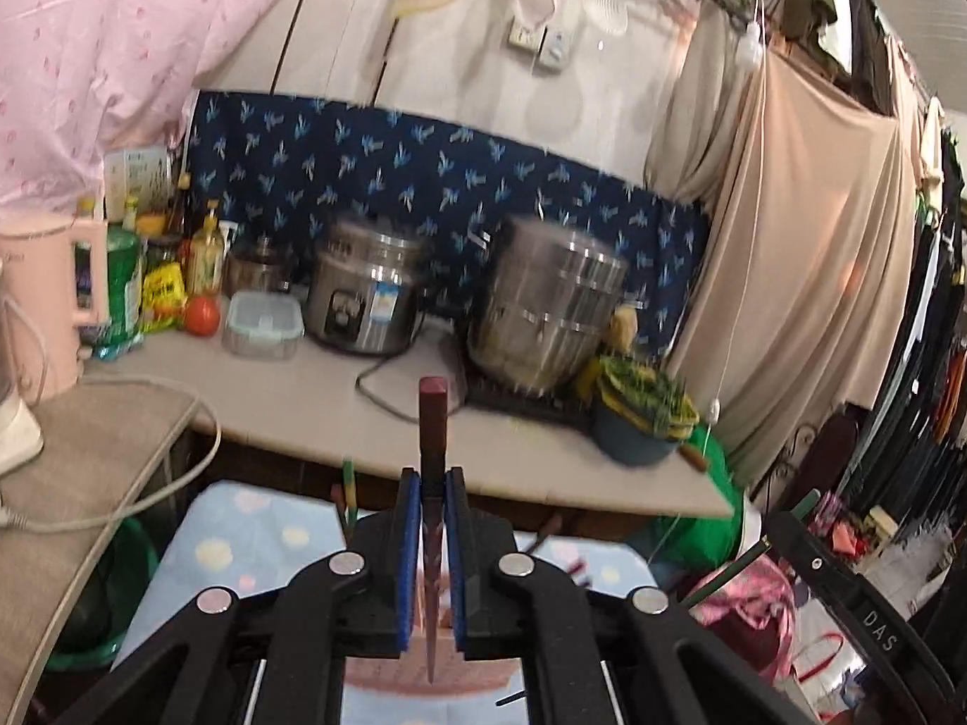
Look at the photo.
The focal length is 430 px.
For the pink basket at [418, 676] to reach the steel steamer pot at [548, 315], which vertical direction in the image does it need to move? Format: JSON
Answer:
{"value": "up"}
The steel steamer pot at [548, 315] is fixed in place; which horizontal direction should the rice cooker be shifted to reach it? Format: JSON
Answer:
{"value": "right"}
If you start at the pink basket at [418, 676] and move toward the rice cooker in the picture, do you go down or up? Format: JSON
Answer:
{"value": "up"}
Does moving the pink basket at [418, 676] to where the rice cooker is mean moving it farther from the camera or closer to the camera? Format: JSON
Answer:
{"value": "farther"}
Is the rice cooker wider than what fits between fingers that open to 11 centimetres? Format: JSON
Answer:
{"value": true}
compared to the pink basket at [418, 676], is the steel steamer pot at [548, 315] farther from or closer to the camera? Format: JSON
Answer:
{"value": "farther"}
